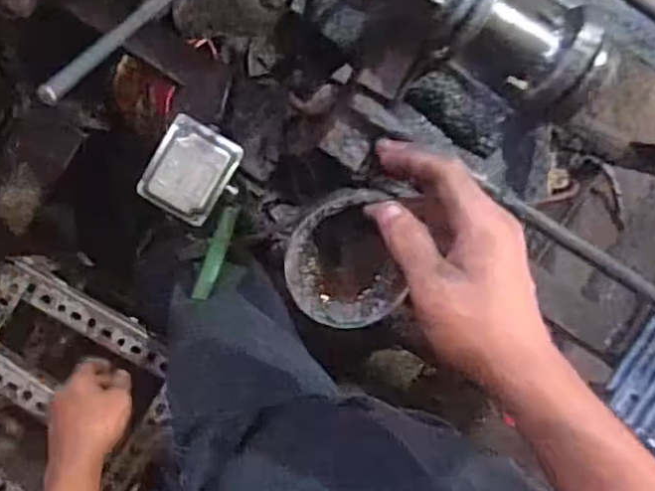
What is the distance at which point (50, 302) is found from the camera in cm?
67.9

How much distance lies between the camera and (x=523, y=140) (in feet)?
3.73

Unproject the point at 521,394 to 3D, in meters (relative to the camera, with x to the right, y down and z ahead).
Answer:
(0.098, 0.078, 0.366)

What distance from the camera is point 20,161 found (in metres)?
1.04

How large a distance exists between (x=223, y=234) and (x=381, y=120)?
0.18 metres

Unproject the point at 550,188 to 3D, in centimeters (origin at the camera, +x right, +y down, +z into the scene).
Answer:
(39.7, -10.5, 130.6)

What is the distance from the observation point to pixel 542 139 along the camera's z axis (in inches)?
44.76

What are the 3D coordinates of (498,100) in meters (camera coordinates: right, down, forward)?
(0.169, -0.149, 0.722)

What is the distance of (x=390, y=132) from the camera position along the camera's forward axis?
1.919ft

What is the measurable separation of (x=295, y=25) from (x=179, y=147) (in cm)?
21.7

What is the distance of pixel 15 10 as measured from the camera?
58.4 centimetres

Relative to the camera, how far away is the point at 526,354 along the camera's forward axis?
14.44 inches

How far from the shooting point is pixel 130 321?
0.72m

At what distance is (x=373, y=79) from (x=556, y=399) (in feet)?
1.07

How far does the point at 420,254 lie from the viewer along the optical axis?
37.4cm
